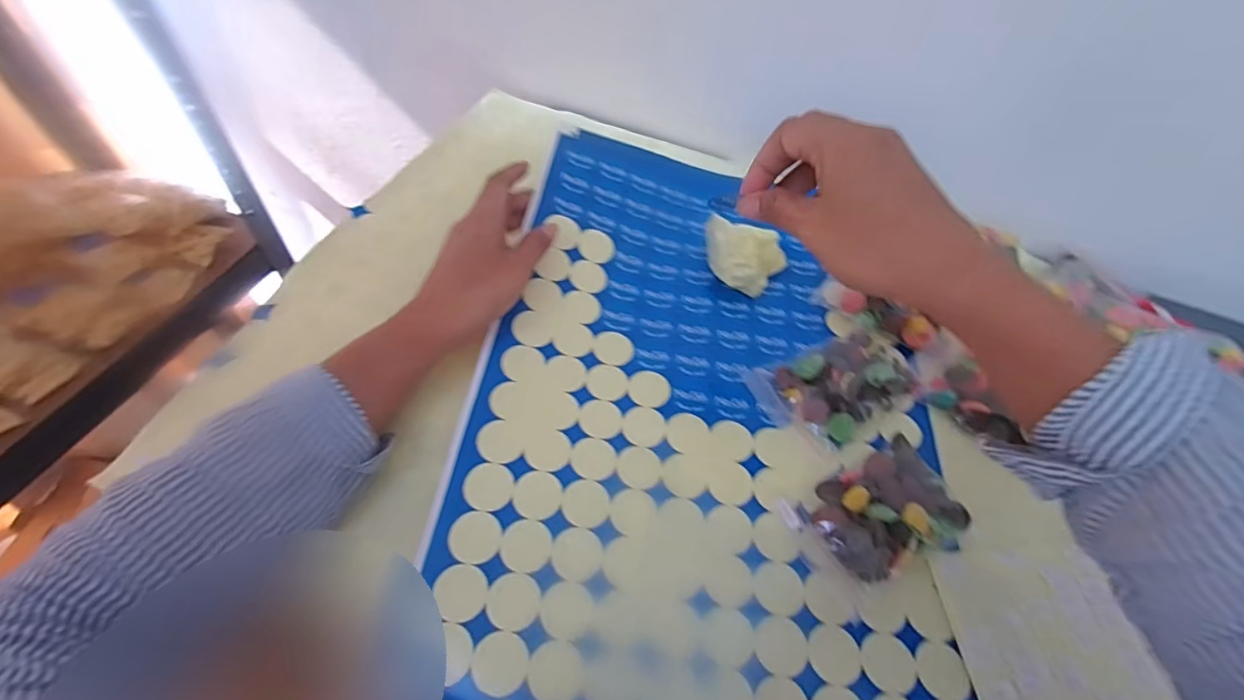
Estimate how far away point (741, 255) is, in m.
0.420
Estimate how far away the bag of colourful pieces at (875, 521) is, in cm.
33.9
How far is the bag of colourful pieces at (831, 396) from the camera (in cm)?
39.0
